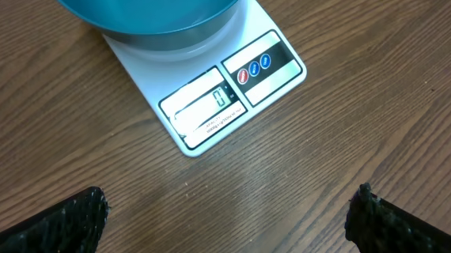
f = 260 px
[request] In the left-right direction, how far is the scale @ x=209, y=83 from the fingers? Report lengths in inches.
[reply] 0.9 in left
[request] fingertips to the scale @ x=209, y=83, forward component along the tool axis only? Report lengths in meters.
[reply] about 0.165 m
